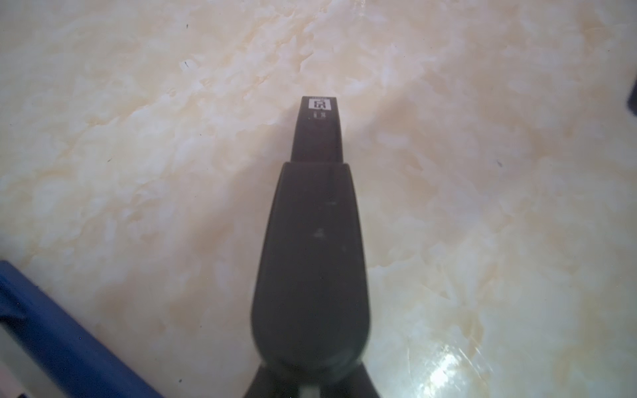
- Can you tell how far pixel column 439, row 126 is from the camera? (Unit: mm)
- 180mm
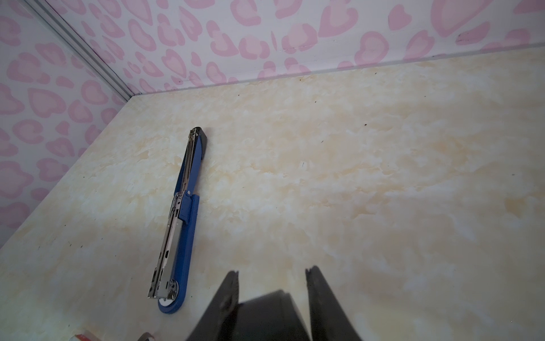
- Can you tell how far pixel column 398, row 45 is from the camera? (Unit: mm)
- 351mm
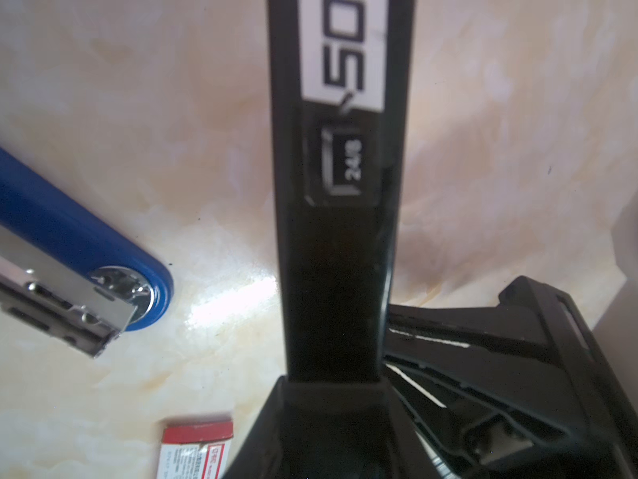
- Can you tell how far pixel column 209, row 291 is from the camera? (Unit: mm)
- 145mm
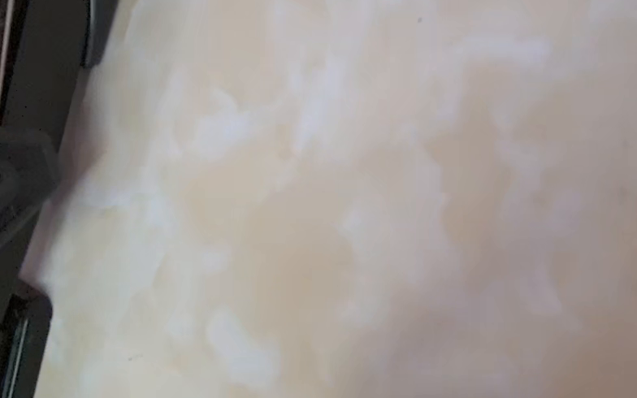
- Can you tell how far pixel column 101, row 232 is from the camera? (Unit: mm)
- 177mm
